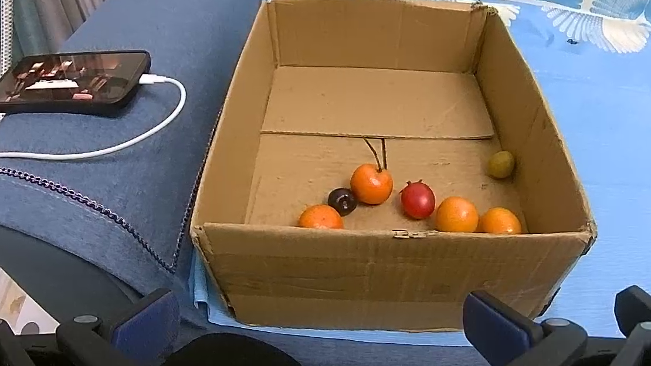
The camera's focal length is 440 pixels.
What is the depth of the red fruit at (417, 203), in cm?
39.2
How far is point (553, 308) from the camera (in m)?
0.36
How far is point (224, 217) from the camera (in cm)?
34.2
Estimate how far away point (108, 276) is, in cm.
27.4
